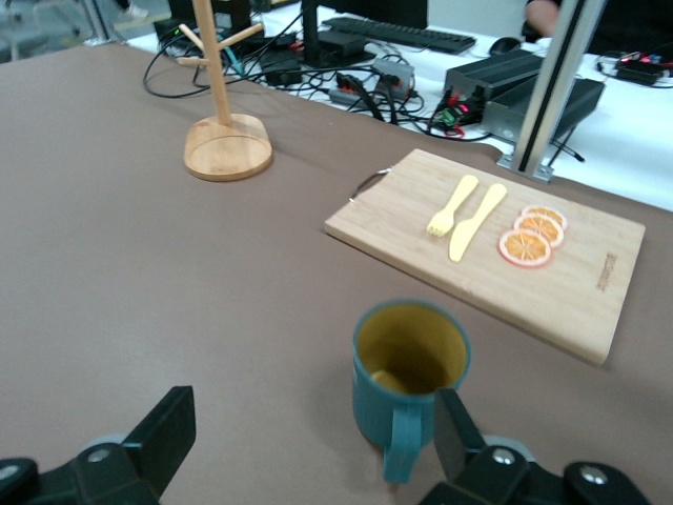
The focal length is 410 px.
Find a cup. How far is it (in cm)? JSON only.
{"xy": [410, 344], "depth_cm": 34.3}
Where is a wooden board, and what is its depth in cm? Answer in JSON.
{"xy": [566, 300], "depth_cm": 41.9}
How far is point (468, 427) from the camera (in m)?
0.120
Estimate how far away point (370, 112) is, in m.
0.814
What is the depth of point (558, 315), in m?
0.405
